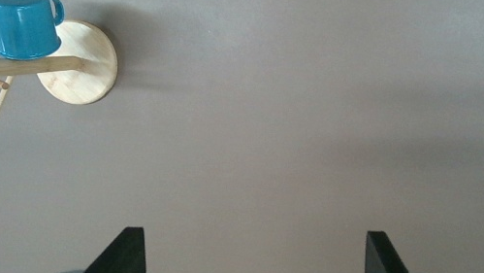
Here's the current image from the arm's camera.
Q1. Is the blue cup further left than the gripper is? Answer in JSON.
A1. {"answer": true}

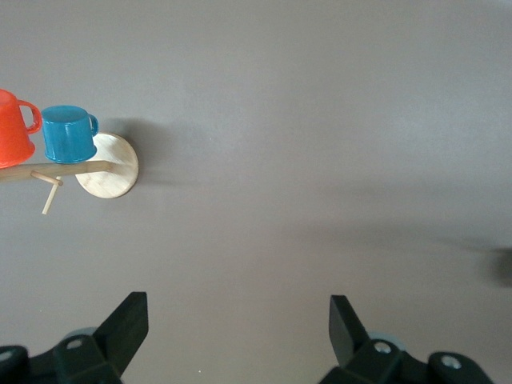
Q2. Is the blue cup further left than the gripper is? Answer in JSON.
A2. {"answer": true}

